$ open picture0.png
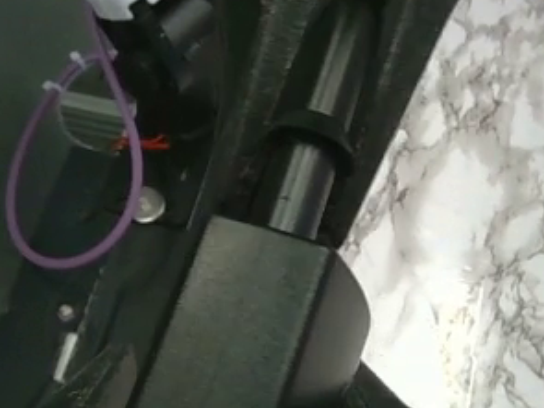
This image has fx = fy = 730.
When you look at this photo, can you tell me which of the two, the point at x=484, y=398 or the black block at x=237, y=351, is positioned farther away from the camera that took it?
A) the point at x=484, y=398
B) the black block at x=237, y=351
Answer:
A
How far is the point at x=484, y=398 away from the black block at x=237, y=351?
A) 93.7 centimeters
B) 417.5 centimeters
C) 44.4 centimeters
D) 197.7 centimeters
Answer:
C
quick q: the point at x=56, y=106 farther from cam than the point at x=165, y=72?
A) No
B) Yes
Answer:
B
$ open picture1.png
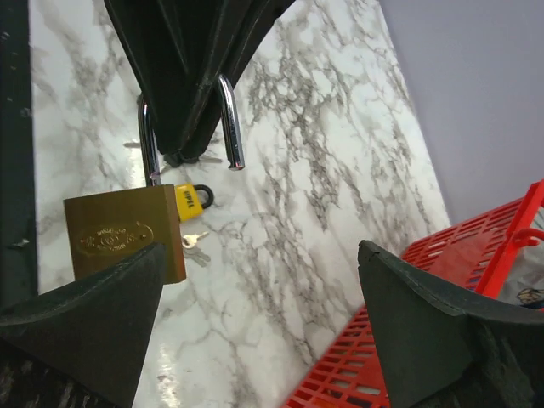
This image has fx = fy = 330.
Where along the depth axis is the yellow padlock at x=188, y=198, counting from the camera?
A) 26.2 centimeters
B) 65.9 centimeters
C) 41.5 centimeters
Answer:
C
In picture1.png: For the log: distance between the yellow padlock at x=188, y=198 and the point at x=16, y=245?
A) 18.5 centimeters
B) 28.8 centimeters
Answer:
A
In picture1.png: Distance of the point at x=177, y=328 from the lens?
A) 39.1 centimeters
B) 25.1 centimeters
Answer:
A
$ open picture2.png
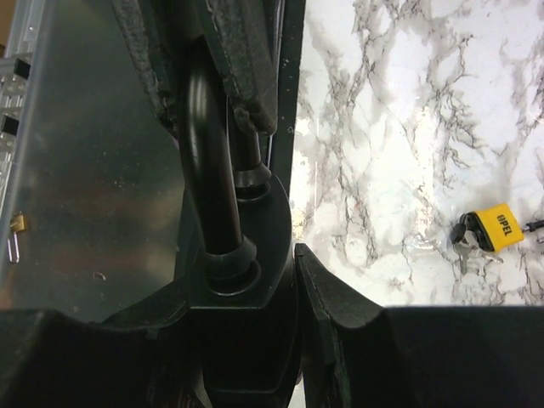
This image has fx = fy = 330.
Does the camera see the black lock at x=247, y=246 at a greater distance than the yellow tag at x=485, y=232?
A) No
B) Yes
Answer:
A
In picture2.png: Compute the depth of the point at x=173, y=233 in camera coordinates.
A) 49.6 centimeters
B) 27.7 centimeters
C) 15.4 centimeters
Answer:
A
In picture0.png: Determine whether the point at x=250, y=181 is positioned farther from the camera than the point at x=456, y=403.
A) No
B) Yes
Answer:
A
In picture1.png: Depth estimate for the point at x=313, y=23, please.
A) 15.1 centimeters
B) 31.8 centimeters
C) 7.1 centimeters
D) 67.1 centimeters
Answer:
D
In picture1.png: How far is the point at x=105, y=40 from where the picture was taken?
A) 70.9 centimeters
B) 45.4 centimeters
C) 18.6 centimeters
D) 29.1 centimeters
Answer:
B
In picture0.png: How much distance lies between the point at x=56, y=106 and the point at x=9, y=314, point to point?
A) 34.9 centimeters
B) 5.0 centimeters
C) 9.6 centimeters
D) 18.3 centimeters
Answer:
D
